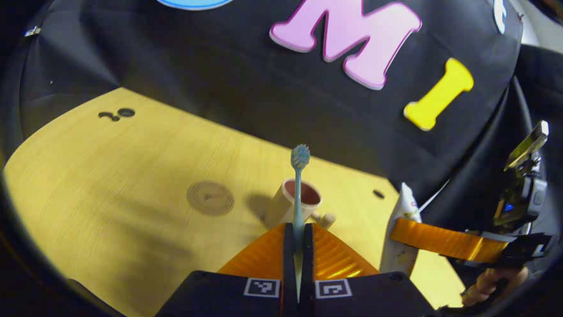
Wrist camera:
The round coaster @ column 211, row 198 is at a depth of 38.5 centimetres.
The camera is separated from point column 220, row 239 by 31.7 centimetres.
Along the camera's viewing axis, point column 159, row 176 is 35.9 centimetres out.
